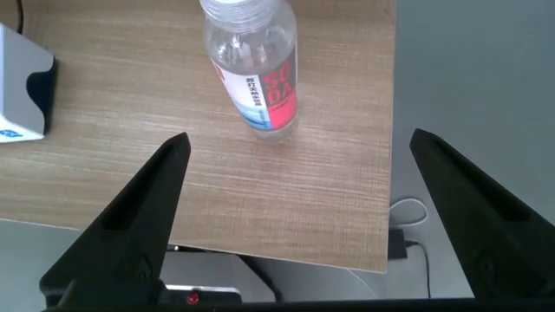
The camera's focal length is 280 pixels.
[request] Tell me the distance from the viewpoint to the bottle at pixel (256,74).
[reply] 0.169 m
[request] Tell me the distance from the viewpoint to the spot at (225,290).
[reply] 0.756 m
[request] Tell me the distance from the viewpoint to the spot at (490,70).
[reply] 1.055 m
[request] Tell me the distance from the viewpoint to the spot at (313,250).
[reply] 0.283 m
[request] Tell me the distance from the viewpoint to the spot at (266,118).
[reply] 0.238 m
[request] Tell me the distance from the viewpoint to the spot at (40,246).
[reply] 1.009 m
